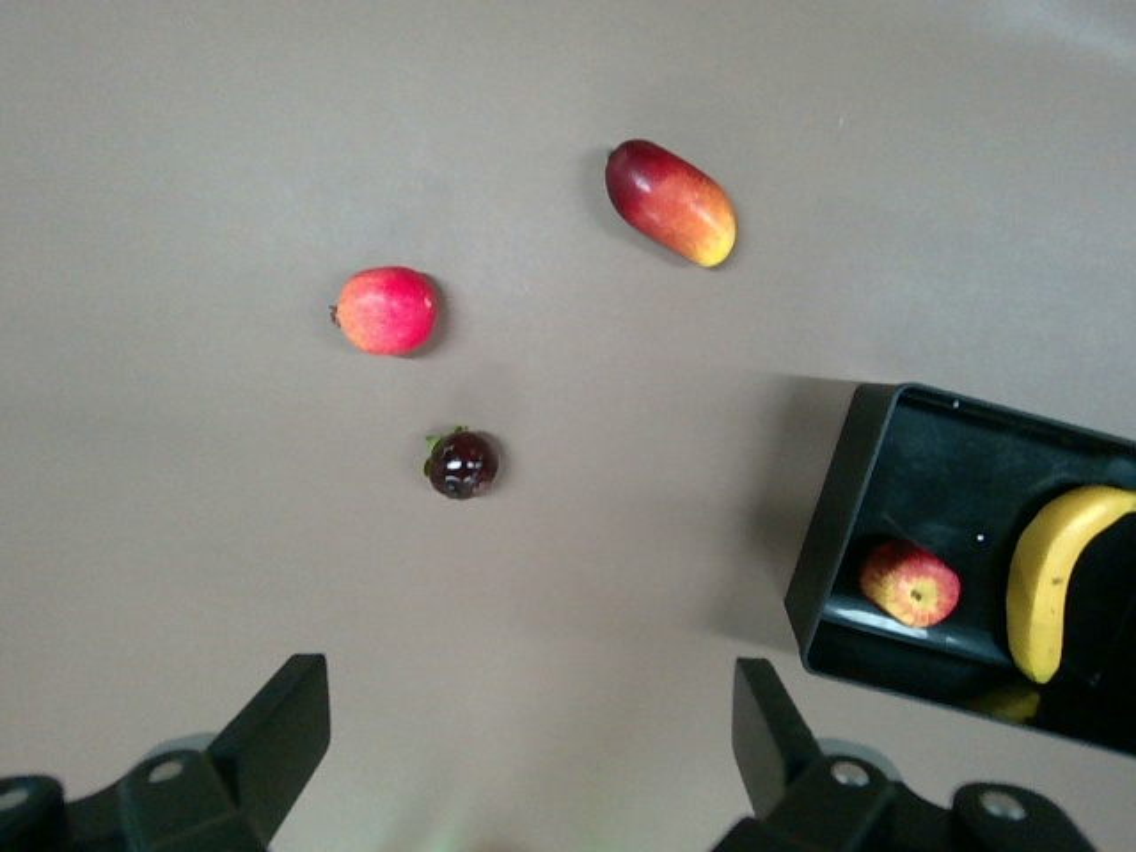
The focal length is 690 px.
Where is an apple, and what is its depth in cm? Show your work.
Position in the image: (913, 584)
Endpoints: (889, 615), (931, 552)
Size in the image = sqrt((931 - 889)^2 + (615 - 552)^2) = 76 px
True size ≈ 6.4 cm
Distance from the camera = focal length * true size / size in the image = 690 * 6.4 / 76 = 58.1 cm
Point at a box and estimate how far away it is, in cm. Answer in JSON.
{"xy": [833, 533], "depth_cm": 55.0}
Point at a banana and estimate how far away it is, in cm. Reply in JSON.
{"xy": [1055, 581], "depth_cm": 58.6}
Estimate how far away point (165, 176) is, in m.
0.60
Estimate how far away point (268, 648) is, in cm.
68.0
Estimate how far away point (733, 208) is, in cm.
57.9
